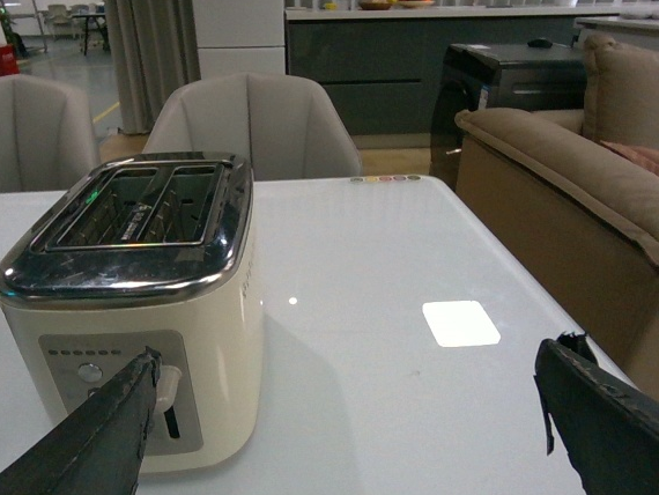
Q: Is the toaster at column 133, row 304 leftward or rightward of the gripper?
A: left
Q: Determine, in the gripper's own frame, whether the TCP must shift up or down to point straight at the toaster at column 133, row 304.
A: down
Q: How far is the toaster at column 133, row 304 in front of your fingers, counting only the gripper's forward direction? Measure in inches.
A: 5.0
